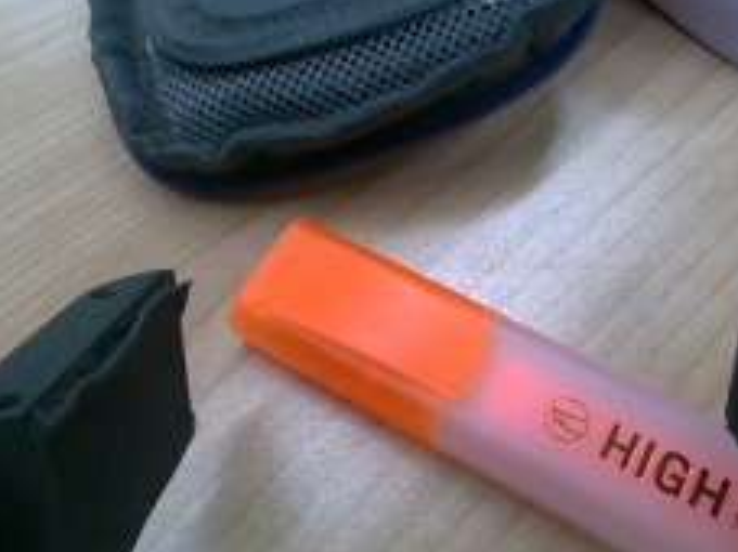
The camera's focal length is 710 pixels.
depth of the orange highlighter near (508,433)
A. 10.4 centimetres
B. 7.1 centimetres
A
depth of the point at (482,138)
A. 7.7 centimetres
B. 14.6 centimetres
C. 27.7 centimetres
B
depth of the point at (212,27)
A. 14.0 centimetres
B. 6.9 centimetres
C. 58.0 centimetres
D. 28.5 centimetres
A
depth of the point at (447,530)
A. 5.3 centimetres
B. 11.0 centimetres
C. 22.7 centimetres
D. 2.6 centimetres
B
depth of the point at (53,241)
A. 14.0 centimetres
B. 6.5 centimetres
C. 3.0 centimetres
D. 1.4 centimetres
A
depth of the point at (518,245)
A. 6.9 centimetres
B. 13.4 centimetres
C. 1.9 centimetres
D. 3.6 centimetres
B
